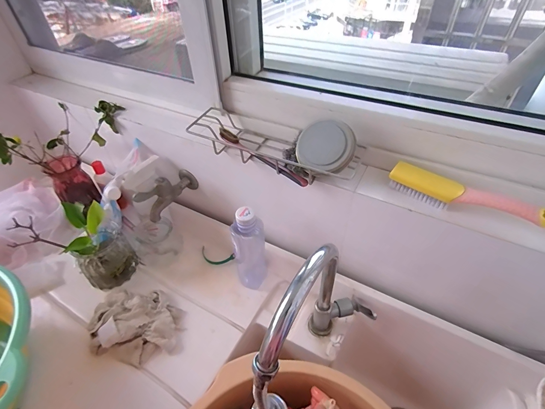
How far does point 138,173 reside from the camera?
1.895 feet

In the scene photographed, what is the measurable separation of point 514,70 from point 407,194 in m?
0.233

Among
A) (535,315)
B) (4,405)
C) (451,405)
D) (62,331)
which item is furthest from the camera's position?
(451,405)

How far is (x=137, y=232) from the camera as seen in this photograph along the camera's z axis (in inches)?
23.69

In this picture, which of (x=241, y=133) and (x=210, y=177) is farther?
(x=210, y=177)

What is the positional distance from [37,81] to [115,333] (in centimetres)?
74.6

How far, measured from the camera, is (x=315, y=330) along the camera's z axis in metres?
0.525

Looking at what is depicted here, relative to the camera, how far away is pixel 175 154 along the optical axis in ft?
2.067

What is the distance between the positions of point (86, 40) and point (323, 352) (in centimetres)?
116.5

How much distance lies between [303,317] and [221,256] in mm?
214

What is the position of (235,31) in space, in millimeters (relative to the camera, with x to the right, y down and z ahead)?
(-61, -283, 486)

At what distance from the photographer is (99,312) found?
0.527 m

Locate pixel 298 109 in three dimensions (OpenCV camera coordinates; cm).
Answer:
(4.2, -15.1, 47.3)

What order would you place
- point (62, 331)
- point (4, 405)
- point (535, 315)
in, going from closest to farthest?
point (4, 405)
point (535, 315)
point (62, 331)

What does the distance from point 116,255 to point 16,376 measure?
0.244 meters

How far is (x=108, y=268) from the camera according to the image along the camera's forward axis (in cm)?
57.3

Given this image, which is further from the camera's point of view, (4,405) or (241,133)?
(241,133)

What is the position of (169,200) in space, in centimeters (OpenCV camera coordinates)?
(-20.1, -0.9, 57.9)

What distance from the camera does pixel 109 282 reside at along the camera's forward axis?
588mm

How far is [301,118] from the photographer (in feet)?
1.562

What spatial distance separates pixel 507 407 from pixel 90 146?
2.964 ft

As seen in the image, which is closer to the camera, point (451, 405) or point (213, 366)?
point (213, 366)

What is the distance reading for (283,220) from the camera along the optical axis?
2.141ft
